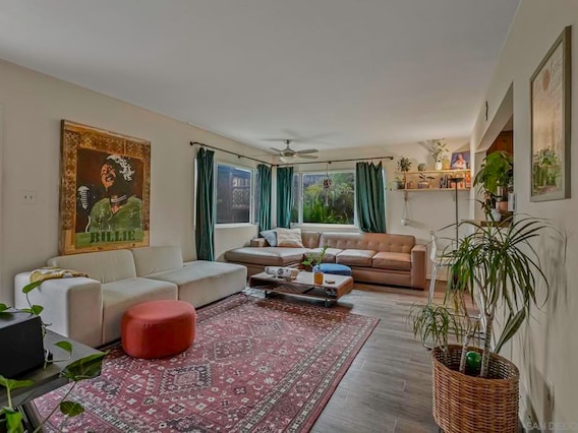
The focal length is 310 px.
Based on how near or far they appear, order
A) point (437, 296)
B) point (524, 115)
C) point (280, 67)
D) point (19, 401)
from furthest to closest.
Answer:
point (437, 296), point (280, 67), point (524, 115), point (19, 401)

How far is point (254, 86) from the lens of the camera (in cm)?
330

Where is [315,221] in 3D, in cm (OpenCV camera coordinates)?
(58, 10, 682)

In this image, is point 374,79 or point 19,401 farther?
point 374,79

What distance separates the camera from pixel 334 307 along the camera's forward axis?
401cm

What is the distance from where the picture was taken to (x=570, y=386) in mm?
1203

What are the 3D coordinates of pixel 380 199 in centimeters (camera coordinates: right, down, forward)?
(173, -32, 601)

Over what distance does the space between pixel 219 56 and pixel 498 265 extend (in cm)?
251

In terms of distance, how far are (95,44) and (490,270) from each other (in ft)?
10.2

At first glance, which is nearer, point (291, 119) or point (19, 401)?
point (19, 401)

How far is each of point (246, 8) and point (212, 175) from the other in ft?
11.0

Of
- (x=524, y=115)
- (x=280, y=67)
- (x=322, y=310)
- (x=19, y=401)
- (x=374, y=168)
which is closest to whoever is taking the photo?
(x=19, y=401)

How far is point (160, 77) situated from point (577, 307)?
347 centimetres

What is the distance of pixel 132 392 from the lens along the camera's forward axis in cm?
206

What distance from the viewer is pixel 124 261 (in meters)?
3.62

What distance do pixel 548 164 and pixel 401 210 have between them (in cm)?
463

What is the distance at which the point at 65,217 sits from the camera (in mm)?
3218

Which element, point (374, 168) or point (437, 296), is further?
point (374, 168)

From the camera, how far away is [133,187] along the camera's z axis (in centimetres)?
394

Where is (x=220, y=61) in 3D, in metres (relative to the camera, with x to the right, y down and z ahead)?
(-0.61, -1.37, 2.73)

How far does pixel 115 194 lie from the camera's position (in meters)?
3.71

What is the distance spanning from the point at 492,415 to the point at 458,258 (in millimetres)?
726

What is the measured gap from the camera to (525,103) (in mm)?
1895
